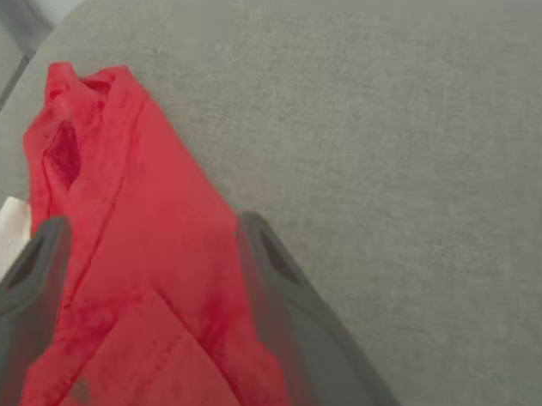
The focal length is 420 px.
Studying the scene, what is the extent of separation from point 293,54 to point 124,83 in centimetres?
9.9

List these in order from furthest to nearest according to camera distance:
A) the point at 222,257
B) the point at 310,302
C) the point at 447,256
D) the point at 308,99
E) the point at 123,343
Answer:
the point at 308,99
the point at 447,256
the point at 222,257
the point at 123,343
the point at 310,302

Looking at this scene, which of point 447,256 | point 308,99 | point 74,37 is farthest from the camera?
point 74,37

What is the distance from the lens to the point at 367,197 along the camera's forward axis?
208mm

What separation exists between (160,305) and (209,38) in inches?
7.15

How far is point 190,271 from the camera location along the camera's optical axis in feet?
0.517

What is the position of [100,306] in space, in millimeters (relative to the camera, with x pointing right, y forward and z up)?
(-60, 141, -37)

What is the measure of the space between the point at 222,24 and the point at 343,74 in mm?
83

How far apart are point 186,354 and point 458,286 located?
11.8 cm

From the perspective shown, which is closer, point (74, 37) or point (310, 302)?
point (310, 302)

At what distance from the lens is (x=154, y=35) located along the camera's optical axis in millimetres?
261

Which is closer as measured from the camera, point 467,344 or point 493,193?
point 467,344

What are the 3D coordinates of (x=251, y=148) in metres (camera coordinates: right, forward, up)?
(-0.011, 0.218, 0.028)

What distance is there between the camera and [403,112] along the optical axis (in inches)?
9.12

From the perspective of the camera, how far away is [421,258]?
19.7 cm

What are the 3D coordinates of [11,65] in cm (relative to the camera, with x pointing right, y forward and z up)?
(-37.2, 54.2, 20.2)

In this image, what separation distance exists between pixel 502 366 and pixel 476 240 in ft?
0.166

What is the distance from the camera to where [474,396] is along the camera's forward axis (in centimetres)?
17.5

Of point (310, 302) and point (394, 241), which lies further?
point (394, 241)

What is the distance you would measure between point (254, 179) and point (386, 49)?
11.1 cm

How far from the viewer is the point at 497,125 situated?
22.9cm

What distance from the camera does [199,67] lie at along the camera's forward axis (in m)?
0.245

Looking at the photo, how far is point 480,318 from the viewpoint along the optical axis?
187 millimetres
